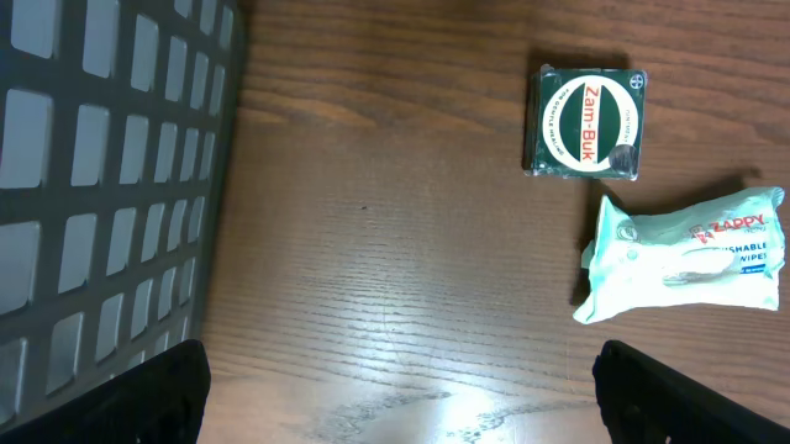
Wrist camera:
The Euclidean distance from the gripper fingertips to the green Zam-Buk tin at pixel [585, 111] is 20.2 centimeters.
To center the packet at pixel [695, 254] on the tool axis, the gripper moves 16.9 centimeters to the right and 4.3 centimeters down.
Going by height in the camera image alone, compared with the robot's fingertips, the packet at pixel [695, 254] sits higher.
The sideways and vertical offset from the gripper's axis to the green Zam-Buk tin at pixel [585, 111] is 11.0 centimeters to the right and 2.8 centimeters up.
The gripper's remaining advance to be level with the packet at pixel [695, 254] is 12.4 centimeters.
